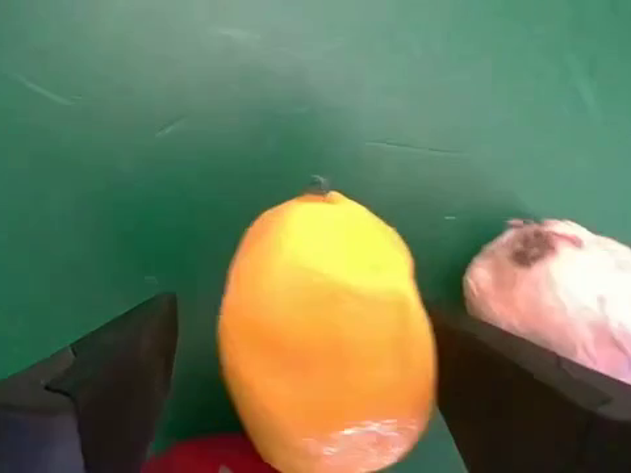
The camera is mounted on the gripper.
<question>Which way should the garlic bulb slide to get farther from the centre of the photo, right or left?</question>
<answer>Right.</answer>
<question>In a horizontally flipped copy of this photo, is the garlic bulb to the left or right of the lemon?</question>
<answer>Left.</answer>
